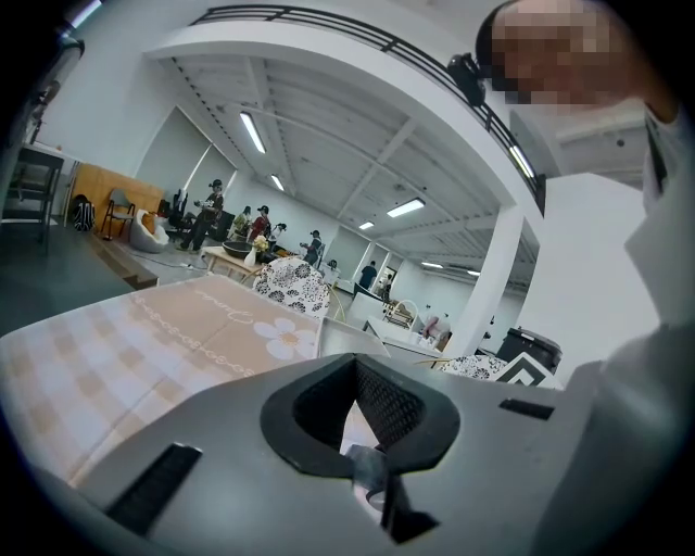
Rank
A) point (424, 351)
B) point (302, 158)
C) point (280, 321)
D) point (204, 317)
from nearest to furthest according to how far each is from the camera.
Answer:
point (204, 317) < point (280, 321) < point (424, 351) < point (302, 158)

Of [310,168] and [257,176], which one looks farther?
[257,176]

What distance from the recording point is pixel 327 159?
271.8cm

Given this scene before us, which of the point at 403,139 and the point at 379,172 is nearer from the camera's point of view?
the point at 403,139

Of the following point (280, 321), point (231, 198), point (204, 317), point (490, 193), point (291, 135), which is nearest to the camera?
point (204, 317)

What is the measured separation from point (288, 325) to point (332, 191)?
4394 mm

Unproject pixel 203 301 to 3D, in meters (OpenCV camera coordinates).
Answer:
(-0.338, 0.059, 0.304)

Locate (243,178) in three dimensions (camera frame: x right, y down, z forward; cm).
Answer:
(-338.5, -312.9, 426.3)

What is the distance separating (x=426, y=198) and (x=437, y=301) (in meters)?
3.525

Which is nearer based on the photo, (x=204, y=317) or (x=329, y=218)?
(x=204, y=317)

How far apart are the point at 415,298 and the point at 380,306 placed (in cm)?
130.0

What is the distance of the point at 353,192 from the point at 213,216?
308.7cm

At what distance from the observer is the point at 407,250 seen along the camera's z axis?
15.806 ft

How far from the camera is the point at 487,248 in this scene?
113.86 inches

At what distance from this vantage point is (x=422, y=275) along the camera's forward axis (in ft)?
15.764

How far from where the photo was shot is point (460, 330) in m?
1.449

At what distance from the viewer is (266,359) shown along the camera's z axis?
0.864ft

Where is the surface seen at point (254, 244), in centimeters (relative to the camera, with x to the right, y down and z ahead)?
(-88.7, -29.3, 139.6)

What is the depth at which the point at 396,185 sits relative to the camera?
260.9cm

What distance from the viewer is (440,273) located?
4.752m

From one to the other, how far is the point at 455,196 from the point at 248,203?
5.407 meters

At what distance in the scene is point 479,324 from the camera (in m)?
1.317

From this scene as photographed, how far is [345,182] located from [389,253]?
2356 millimetres
